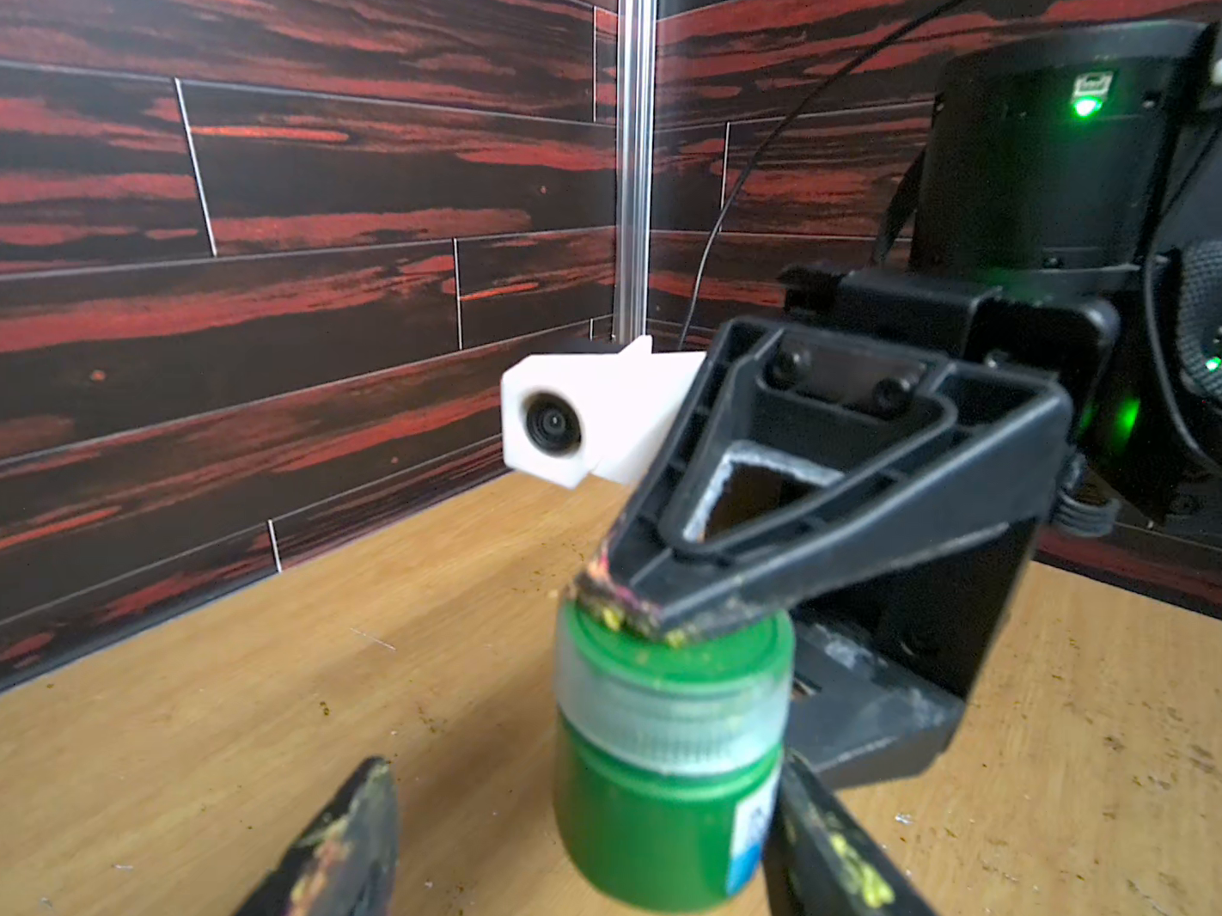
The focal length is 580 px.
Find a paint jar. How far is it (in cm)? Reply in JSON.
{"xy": [660, 807], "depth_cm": 7.8}
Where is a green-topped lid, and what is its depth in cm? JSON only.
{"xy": [669, 672], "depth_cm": 7.6}
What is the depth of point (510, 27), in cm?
57.0
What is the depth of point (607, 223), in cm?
76.2
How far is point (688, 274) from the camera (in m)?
0.757
